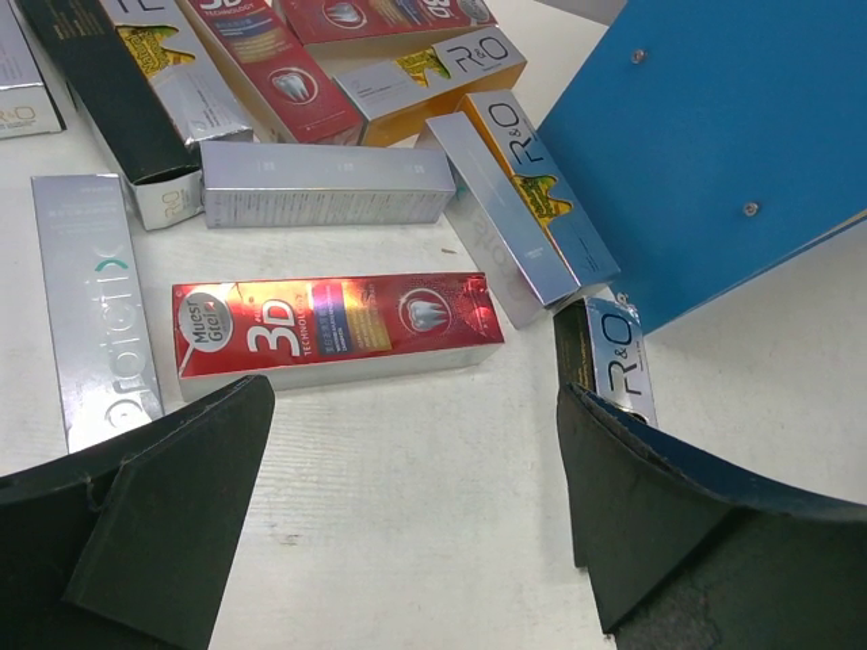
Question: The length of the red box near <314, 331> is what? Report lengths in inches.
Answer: I'd put the red box near <314, 331> at 7.5 in.

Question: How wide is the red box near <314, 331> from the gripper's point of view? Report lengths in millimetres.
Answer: The red box near <314, 331>: about 63 mm.

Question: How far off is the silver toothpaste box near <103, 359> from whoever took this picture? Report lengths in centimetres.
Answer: The depth is 26.5 cm.

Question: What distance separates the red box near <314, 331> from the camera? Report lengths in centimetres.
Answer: About 30.6 cm from the camera.

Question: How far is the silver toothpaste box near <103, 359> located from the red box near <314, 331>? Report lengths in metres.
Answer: 0.107 m or so.

